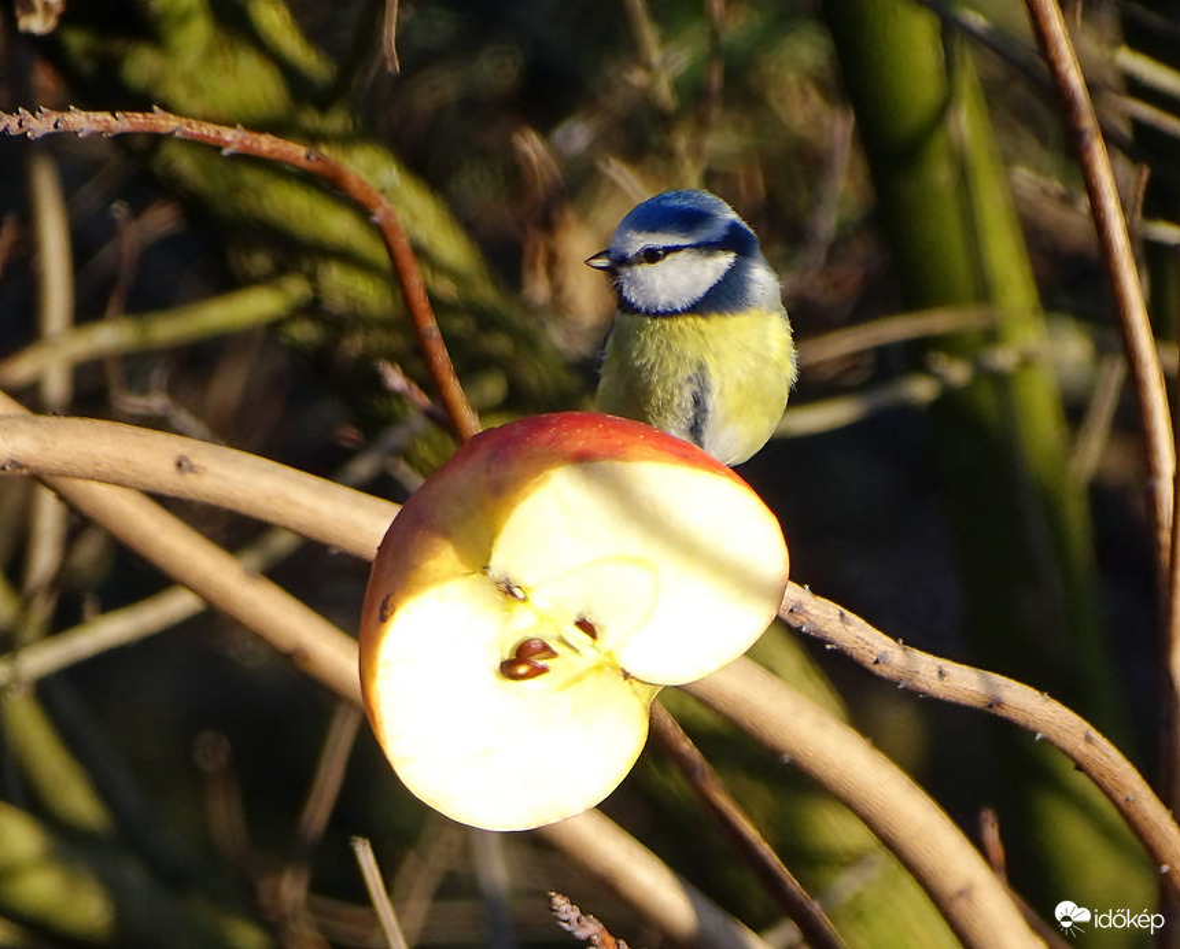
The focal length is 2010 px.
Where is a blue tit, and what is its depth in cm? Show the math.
Position in the image: (696, 325)
Edges: (663, 194), (726, 462)
Span in pixels = sqrt((726 - 663)^2 + (462 - 194)^2) = 275 px
True span ≈ 6.3 cm
Depth = focal length * true span / span in pixels = 2010 * 6.3 / 275 = 46.0 cm
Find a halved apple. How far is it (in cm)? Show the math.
Position in the image: (555, 610)
Edges: (394, 767), (711, 458)
Span in pixels = sqrt((711 - 394)^2 + (767 - 458)^2) = 443 px
True span ≈ 6.8 cm
Depth = focal length * true span / span in pixels = 2010 * 6.8 / 443 = 30.9 cm
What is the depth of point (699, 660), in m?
0.312
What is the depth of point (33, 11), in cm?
39.4
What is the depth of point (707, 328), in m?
0.463
